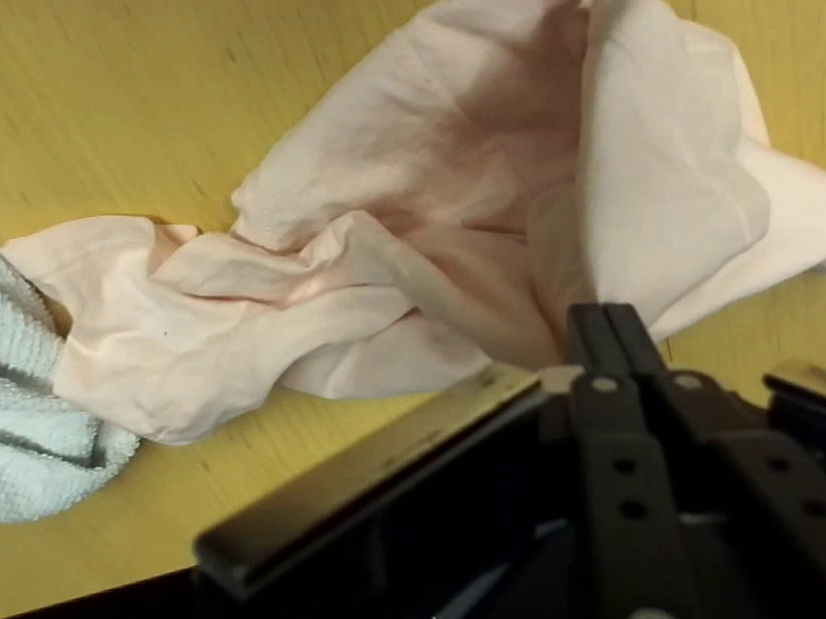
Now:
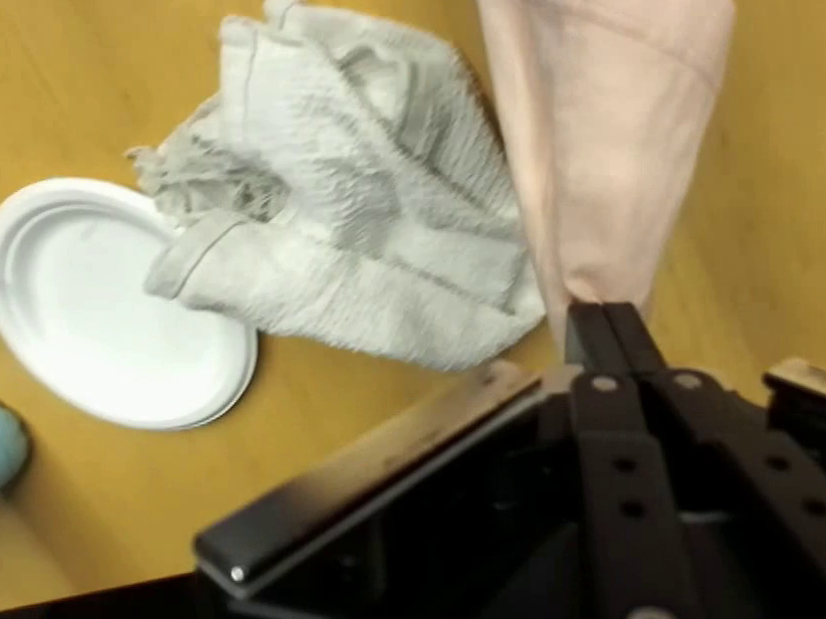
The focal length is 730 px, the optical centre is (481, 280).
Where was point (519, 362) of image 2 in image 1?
[127, 482]
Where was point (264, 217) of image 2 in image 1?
out of view
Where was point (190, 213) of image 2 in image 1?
out of view
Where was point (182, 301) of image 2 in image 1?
out of view
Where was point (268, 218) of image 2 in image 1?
out of view
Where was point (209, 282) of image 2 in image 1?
out of view
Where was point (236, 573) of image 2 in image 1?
on the gripper
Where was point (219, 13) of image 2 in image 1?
out of view
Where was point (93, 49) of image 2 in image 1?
out of view
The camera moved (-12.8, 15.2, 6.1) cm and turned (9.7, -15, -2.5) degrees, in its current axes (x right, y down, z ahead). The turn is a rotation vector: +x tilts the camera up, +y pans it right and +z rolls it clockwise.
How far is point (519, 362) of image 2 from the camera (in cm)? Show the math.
In image 1: (127, 482)
Lens distortion: small
Without the rotation = (127, 482) rotated by (-9.7, 15, 2.5) degrees = (317, 587)
Disparity in y = 587 - 362 = 225 px
Pixels from centre = 587 - 280 = 307 px
Depth = (focal length * move down - pixels from centre * move ahead) / disparity = (730 * 15.2 - 307 * 6.1) / 225 = (11096 - 1872.7) / 225 = 9223.3 / 225 = 41.0 cm
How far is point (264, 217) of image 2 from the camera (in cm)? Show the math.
In image 1: out of view, so can't triangulate
Depth ~ 35.1 cm
